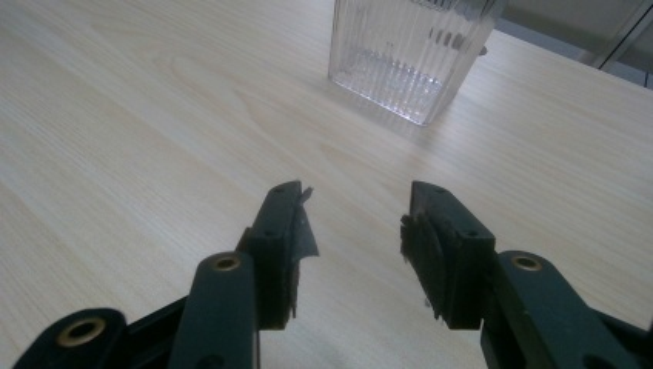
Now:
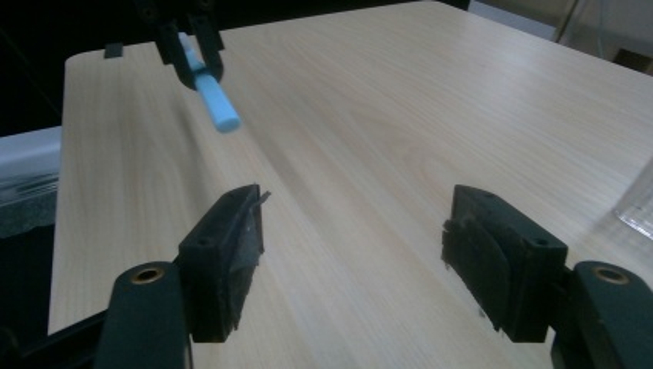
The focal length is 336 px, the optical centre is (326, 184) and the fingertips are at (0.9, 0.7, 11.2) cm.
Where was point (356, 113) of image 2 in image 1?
[99, 25]
